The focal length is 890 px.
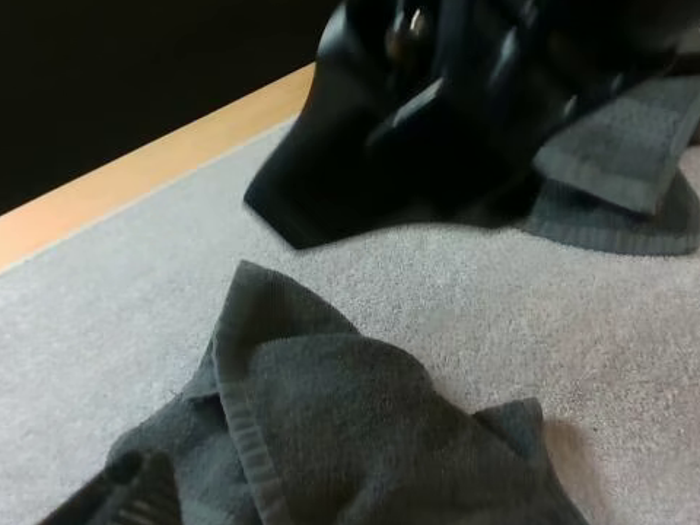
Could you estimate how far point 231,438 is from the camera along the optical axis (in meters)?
0.398

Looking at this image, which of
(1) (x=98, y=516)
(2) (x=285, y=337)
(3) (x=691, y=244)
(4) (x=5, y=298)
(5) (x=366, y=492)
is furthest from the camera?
(4) (x=5, y=298)

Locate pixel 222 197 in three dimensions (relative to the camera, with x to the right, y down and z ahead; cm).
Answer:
(-8.7, -4.4, 61.3)

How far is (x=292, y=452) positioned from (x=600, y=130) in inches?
10.69

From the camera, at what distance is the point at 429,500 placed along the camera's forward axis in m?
0.388

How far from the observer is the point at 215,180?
627 millimetres

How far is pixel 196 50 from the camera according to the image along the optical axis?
0.795 meters

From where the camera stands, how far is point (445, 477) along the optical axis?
1.278 feet

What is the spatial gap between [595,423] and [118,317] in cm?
28.9

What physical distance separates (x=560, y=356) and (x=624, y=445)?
6.2cm

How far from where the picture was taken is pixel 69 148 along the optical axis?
2.605ft

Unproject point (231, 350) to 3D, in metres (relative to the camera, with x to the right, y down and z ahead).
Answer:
(-0.056, 0.042, 0.426)

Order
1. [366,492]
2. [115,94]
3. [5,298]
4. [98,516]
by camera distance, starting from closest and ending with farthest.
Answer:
[98,516]
[366,492]
[5,298]
[115,94]

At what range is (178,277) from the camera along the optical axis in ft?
1.855

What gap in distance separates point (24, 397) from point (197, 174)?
197 millimetres

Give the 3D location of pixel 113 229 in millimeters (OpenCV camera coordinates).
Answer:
(-158, -22, 608)

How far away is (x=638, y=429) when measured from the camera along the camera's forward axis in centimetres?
43.2

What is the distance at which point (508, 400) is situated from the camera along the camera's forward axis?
18.05 inches

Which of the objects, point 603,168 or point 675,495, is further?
point 603,168

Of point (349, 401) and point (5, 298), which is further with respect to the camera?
point (5, 298)

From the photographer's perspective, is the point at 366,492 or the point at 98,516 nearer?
the point at 98,516

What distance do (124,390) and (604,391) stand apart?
26.4cm

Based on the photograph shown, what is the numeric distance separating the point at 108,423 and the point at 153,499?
16.52 inches
